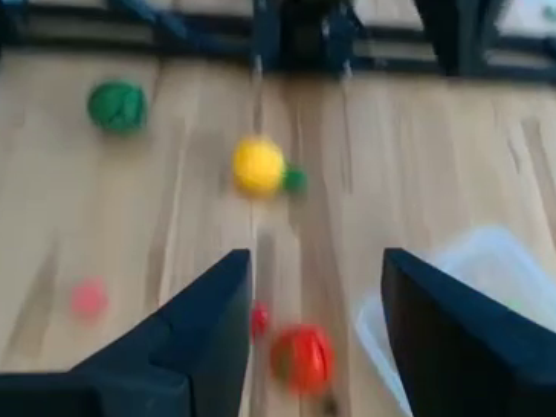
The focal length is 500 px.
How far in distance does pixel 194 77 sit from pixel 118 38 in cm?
10.7

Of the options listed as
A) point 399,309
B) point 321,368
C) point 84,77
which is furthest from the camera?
point 84,77

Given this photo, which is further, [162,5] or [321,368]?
[162,5]

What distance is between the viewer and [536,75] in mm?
617

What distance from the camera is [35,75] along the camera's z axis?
0.567 metres

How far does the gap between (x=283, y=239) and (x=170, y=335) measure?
43.1 cm

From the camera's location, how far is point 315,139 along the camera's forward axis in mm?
557

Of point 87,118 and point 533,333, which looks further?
point 87,118

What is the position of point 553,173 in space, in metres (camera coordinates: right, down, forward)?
(0.316, -0.041, 0.563)

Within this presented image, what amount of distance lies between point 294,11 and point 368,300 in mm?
314

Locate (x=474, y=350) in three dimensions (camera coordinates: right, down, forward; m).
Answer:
(0.026, 0.019, 0.067)

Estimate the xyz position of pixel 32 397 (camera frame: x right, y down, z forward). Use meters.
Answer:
(-0.017, 0.013, 0.036)

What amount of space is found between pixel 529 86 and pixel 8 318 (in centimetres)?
64.2

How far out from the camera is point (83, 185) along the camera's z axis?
50.7 cm

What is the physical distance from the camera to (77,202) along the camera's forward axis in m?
0.497

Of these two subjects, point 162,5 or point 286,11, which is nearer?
point 286,11

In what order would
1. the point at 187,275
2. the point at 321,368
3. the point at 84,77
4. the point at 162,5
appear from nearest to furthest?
1. the point at 321,368
2. the point at 187,275
3. the point at 84,77
4. the point at 162,5

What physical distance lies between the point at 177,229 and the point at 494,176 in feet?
1.155

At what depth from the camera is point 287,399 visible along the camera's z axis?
43.0 cm

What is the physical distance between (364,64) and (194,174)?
0.833 ft

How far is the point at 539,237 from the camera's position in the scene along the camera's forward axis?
52.4 cm

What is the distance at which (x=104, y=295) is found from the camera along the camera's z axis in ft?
1.495

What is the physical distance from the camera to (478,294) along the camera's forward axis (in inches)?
3.23
